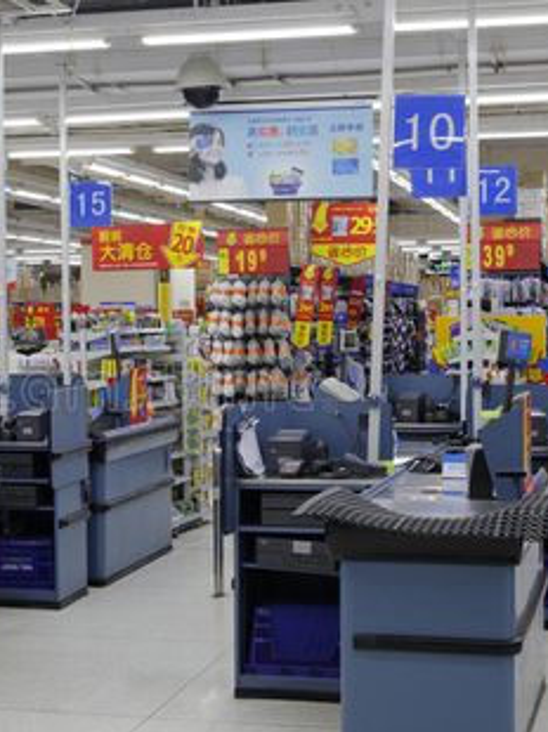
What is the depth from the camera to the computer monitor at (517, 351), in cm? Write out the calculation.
Edge pixels: (515, 330), (515, 367)
Physical span across the view ≈ 24.9 cm
Span in pixels = 367 - 330 = 37 px
Focal length ≈ 1440 px
Depth = focal length × physical span / span in pixels = 1440 × 24.9 / 37 = 969.1 cm
